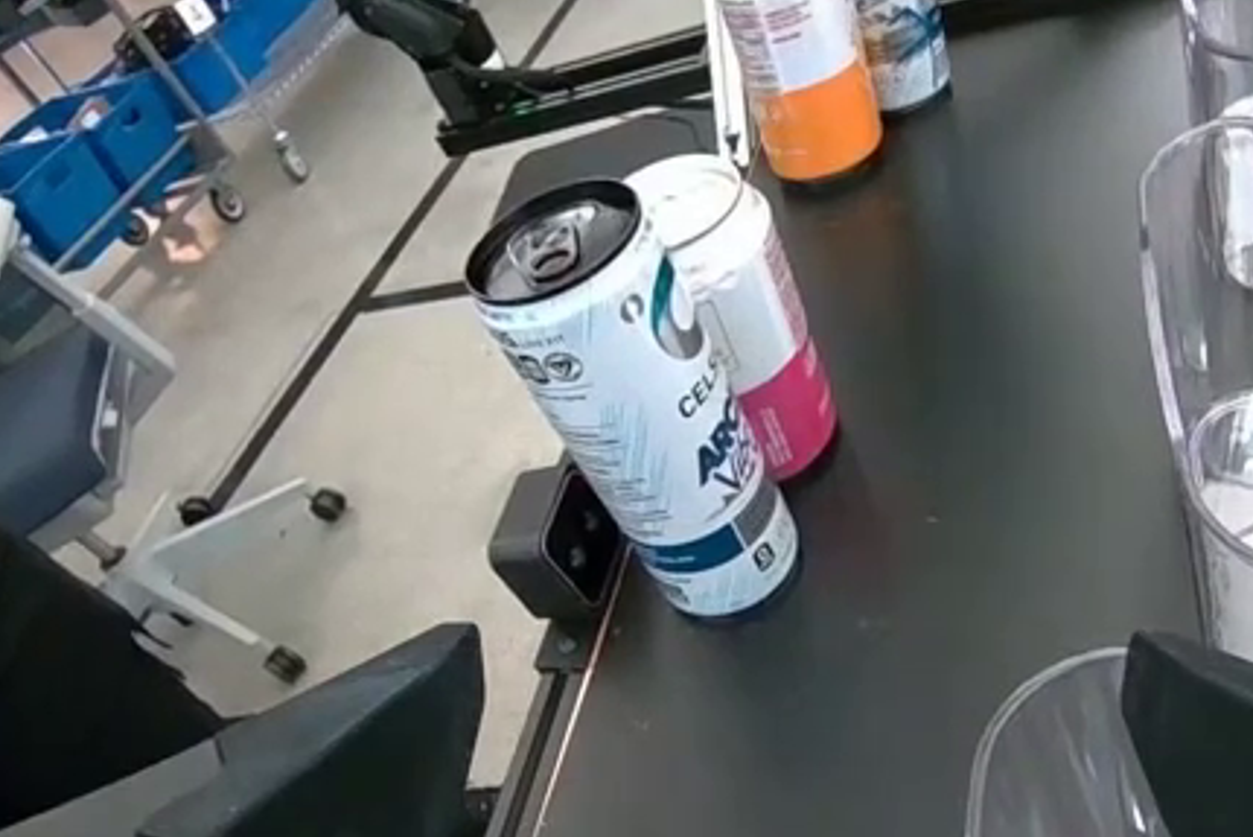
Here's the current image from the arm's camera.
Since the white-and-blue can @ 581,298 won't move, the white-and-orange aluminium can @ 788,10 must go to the left in the image to meet it.
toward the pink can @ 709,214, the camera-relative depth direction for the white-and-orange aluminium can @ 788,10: closer
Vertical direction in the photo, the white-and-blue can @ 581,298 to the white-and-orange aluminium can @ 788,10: up.
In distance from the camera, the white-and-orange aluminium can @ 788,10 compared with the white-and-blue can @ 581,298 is farther.
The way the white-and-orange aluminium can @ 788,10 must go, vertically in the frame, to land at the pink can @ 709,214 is down.
